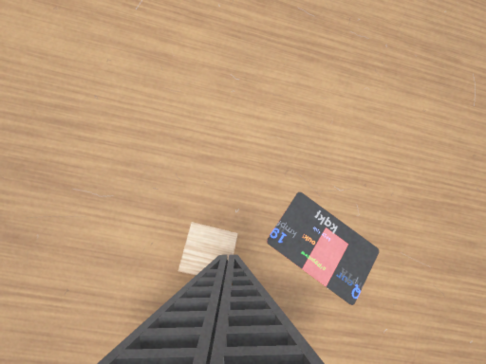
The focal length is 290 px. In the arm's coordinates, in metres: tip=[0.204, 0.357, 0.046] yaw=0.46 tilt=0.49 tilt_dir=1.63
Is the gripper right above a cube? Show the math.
Cube: pixel (205, 246)
Where the gripper would land: (221, 260)
Error right in the picture ≈ -0.010 m
Error up in the picture ≈ 0.009 m
Picture right, in the arm's axes = (cos(yaw), sin(yaw)) = (cos(0.46), sin(0.46)) = (0.896, 0.444)
Picture up, in the arm's axes = (-sin(yaw), cos(yaw)) = (-0.444, 0.896)
Move = error right × picture right + error up × picture up = -0.010 × (0.896, 0.444) + 0.009 × (-0.444, 0.896) = (-0.013, 0.004) m
Target = tip + move = (0.204, 0.357) + (-0.013, 0.004) = (0.191, 0.361) m
Length of the move = √((-0.013)² + 0.004²) = 0.014 m
Lined up (within 0.02 m)? 0.014 < 0.02, so yes
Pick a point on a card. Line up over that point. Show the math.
Card: pixel (324, 247)
Where the gripper would land: (221, 260)
Error right in the picture ≈ 0.089 m
Error up in the picture ≈ 0.010 m
Picture right, in the arm's axes = (cos(yaw), sin(yaw)) = (cos(0.46), sin(0.46)) = (0.896, 0.444)
Picture up, in the arm's axes = (-sin(yaw), cos(yaw)) = (-0.444, 0.896)
Move = error right × picture right + error up × picture up = 0.089 × (0.896, 0.444) + 0.010 × (-0.444, 0.896) = (0.075, 0.048) m
Target = tip + move = (0.204, 0.357) + (0.075, 0.048) = (0.279, 0.405) m
Length of the move = √(0.075² + 0.048²) = 0.089 m
Lined up already (within 0.02 m)? 0.089 ≥ 0.02, so no
